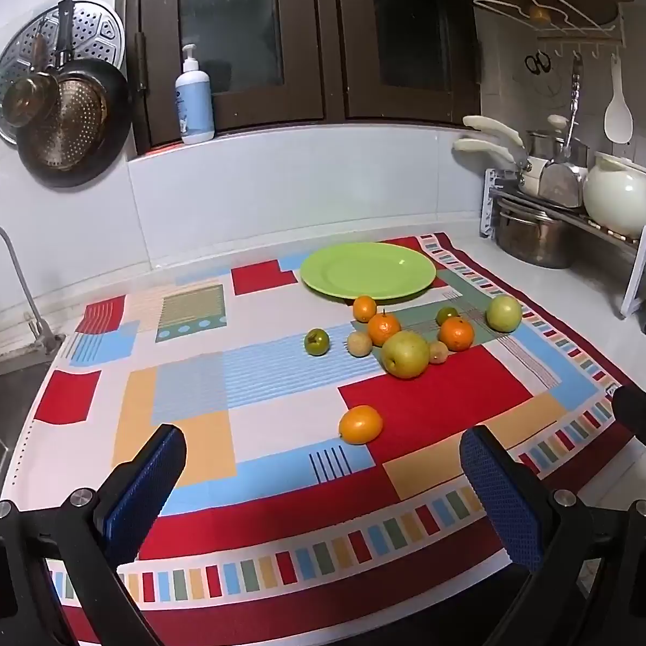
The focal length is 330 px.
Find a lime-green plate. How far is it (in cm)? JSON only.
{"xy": [382, 271], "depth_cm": 54.3}
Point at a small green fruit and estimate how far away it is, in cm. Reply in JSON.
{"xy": [315, 339], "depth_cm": 37.1}
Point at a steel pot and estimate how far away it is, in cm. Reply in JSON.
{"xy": [529, 234], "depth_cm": 54.5}
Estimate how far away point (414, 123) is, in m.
0.597
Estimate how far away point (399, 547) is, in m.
0.195
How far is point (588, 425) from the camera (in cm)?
25.1
